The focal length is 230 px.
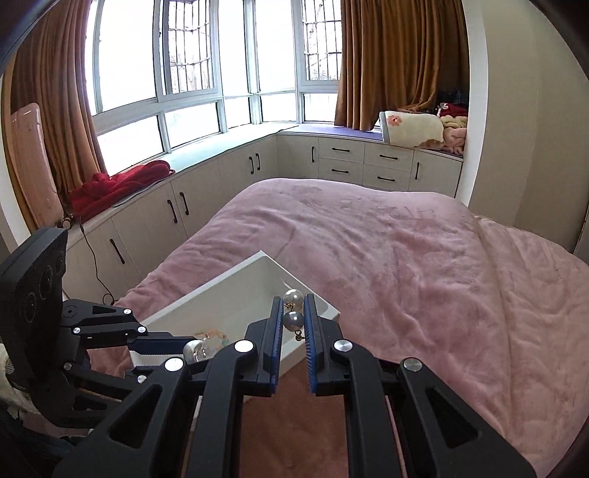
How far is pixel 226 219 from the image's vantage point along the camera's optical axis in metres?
0.67

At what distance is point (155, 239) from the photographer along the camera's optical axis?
93.6 cm

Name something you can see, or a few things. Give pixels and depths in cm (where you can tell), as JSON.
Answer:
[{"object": "pearl earring", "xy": [293, 319], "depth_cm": 11.1}, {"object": "bay window", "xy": [206, 66]}]

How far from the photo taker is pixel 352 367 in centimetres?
6.7

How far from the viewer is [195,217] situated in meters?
1.15

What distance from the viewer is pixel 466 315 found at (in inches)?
11.76

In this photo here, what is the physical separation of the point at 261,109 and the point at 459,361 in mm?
2704

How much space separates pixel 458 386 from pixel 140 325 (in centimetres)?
40.7

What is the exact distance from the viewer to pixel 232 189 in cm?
138.1

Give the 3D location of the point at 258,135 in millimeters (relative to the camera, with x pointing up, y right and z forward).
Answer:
(828, -273, 1567)

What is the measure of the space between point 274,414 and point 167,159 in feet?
5.08

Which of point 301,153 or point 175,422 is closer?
point 175,422

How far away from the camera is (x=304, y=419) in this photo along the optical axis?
0.26 metres

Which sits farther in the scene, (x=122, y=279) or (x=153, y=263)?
(x=153, y=263)

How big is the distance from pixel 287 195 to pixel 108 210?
75.3cm

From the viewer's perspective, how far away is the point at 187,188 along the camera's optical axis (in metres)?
1.05

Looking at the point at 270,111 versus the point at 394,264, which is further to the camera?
the point at 270,111

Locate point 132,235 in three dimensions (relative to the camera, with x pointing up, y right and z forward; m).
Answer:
(0.040, -0.710, 0.809)
